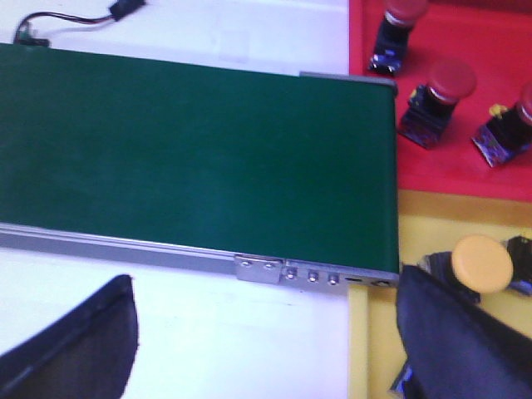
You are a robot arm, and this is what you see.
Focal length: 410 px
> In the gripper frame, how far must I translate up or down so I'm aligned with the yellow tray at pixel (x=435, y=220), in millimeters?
Down 79mm
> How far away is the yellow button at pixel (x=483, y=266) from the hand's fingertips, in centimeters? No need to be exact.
20cm
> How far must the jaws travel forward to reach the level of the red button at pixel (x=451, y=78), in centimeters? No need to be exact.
24cm
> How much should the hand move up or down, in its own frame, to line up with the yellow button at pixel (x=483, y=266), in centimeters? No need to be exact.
Down 7cm
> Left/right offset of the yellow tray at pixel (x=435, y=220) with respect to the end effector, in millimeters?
Right 144mm
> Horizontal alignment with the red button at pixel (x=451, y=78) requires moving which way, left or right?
Right
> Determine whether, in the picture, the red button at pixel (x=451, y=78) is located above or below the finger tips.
Above
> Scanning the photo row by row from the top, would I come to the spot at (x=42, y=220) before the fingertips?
Yes
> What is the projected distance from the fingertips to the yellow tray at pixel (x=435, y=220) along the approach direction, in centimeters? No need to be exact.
23cm
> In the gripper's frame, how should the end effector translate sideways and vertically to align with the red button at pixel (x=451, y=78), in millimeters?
Right 143mm; up 39mm
